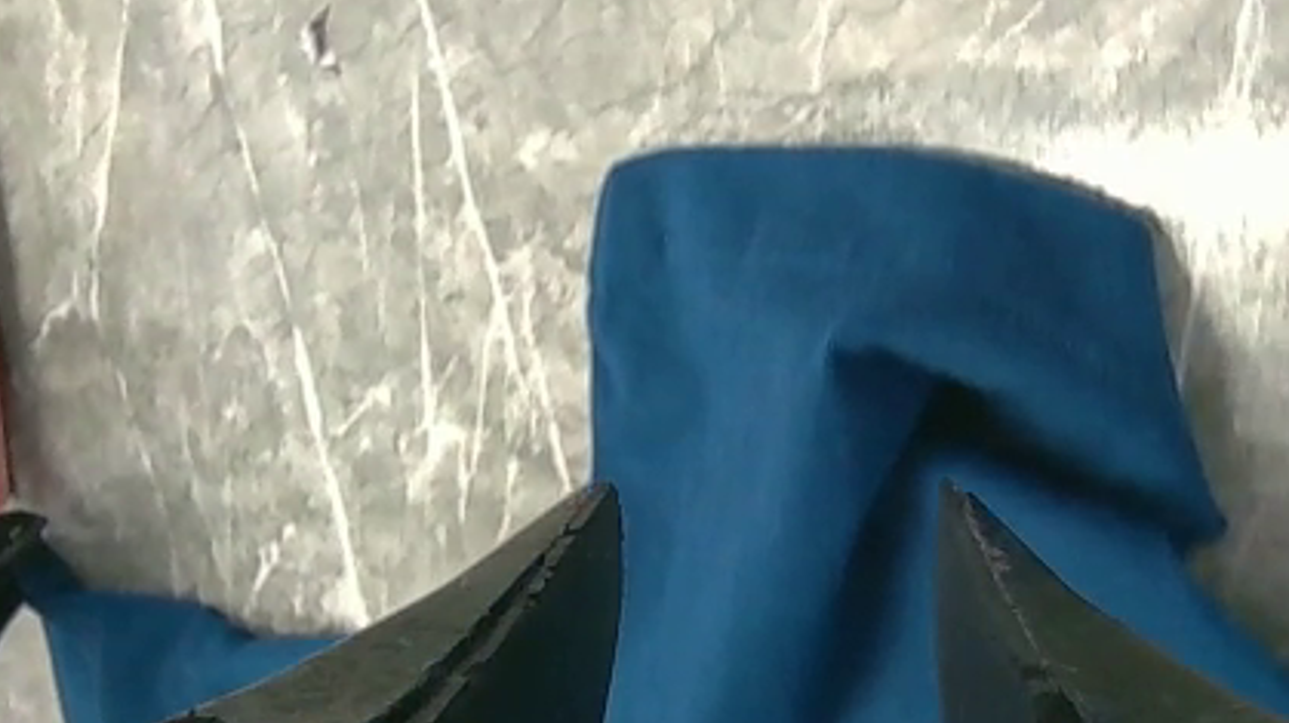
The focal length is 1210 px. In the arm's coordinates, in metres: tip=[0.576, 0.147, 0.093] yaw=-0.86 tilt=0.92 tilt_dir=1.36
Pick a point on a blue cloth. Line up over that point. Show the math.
Blue cloth: pixel (835, 330)
Where the gripper would land: (997, 430)
Offset right in the picture ≈ -0.023 m
Offset up in the picture ≈ 0.015 m
Picture right, in the arm's axes = (cos(yaw), sin(yaw)) = (cos(-0.86), sin(-0.86)) = (0.652, -0.758)
Picture up, in the arm's axes = (-sin(yaw), cos(yaw)) = (0.758, 0.652)
Move = offset right · picture right + offset up · picture up = -0.023 · (0.652, -0.758) + 0.015 · (0.758, 0.652) = (-0.004, 0.027) m
Target = tip + move = (0.576, 0.147) + (-0.004, 0.027) = (0.572, 0.174) m
Distance to move = √((-0.004)² + 0.027²) = 0.027 m
Already lined up (within 0.02 m)? 0.027 ≥ 0.02, so no
